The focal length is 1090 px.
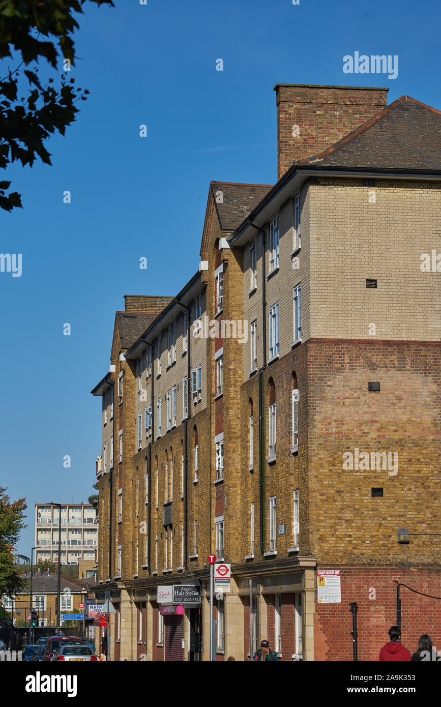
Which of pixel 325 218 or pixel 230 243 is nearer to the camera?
pixel 325 218

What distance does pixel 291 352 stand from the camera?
3238cm

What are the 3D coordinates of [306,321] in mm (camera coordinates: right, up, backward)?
(2452, 921, -31203)

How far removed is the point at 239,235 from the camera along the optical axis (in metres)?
38.4

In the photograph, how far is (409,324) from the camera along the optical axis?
102ft

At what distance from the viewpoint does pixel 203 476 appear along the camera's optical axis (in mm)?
43250

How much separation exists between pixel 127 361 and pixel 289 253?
1213 inches

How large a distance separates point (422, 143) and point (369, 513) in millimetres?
11648

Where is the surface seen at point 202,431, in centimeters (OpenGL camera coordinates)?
(-71, -311, -4388)

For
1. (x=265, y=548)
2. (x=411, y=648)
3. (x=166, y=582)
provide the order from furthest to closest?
(x=166, y=582), (x=265, y=548), (x=411, y=648)

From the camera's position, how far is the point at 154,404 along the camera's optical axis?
56688mm

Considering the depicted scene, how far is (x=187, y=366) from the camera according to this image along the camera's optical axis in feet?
158

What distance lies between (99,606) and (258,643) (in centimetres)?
2493

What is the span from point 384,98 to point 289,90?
3441 mm

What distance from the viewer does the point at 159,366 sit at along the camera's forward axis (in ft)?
184

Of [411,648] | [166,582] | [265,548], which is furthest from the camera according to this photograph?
[166,582]

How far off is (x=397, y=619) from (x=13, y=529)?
50.9 metres

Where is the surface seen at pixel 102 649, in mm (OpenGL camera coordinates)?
(-7227, -18114, -67000)

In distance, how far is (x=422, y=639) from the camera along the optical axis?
49.6 feet

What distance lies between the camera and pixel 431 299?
3147 centimetres

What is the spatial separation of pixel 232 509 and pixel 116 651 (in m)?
27.1

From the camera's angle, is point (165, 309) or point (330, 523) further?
point (165, 309)
